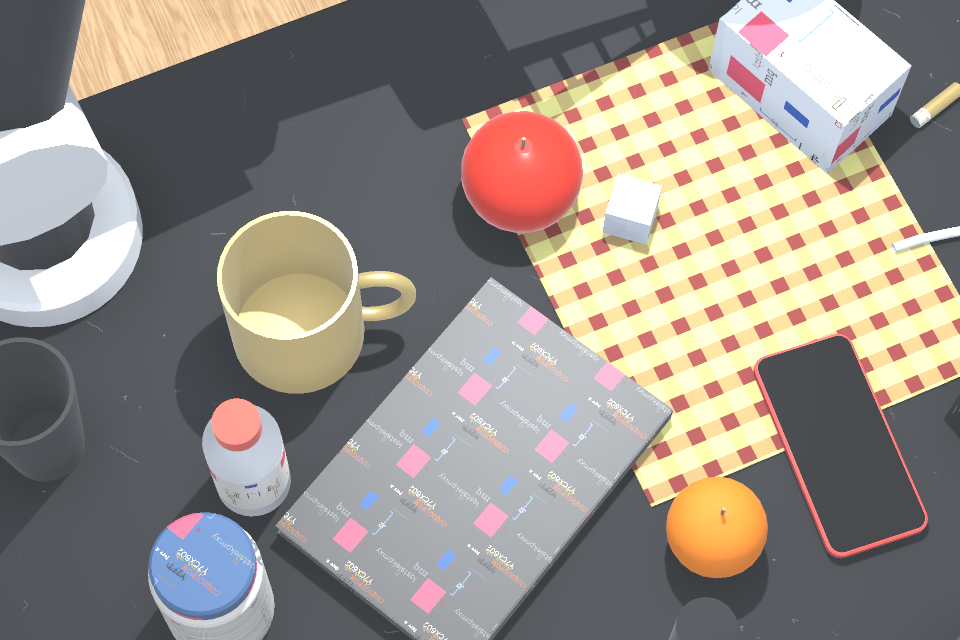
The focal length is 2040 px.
Does the surface at [710, 229] fall at a range of less than 3 feet from the camera? Yes or no?
No.
what is distance of the cup seen at [36, 408] to the camera
Measure in feet.
4.5 feet.
what's the real distance the cup seen at [36, 408] to the mug seen at [298, 296]
Measure in feet.
0.6 feet.
Tell me the distance between the camera and the mug seen at [298, 296]. Measure in feet.
4.6 feet.
Which one is farther, camera-wise: the phone seen at [840, 446] or the surface at [92, 7]?
The surface at [92, 7].
